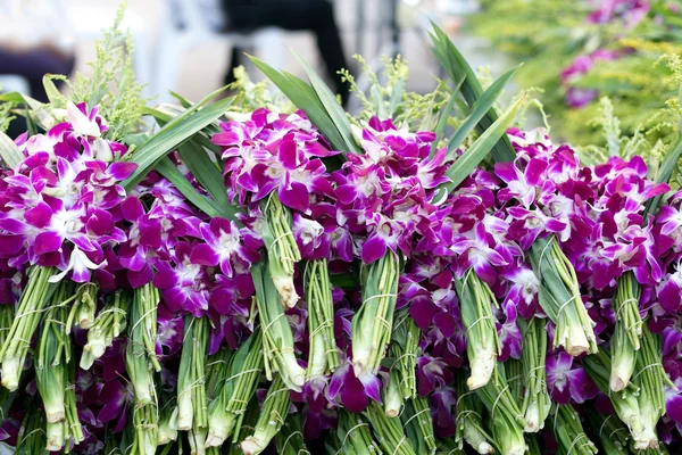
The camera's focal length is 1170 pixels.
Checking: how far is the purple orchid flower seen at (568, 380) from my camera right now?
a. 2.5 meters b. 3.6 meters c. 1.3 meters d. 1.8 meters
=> c
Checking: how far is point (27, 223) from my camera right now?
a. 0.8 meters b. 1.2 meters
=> b
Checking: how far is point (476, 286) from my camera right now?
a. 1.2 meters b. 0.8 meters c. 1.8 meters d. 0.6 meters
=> a
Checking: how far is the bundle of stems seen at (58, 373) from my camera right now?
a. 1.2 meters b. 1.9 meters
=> a
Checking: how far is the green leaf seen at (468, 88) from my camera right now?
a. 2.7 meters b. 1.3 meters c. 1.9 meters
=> b
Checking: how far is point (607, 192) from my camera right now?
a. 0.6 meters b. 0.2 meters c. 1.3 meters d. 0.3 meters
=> c
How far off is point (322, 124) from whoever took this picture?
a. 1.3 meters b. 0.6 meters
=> a
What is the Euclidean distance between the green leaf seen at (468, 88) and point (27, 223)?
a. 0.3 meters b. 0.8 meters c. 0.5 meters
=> c
